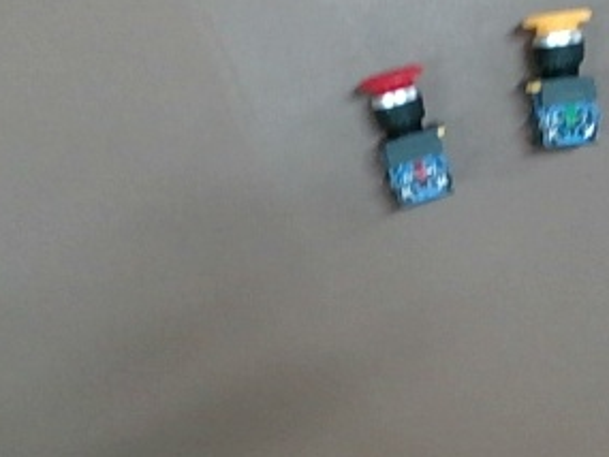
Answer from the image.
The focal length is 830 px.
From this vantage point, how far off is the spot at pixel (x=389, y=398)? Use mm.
about 517 mm

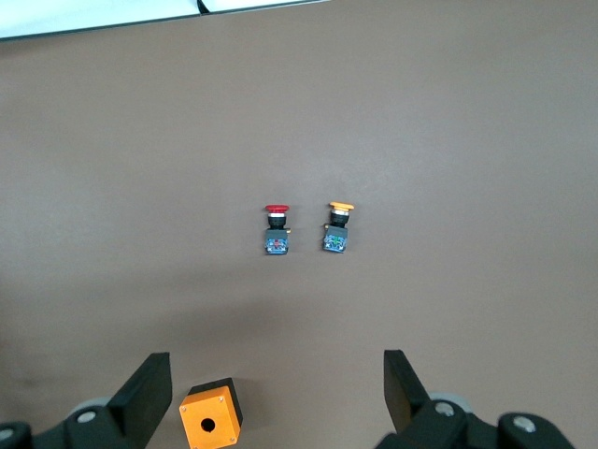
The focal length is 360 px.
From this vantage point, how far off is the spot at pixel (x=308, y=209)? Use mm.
about 593 mm

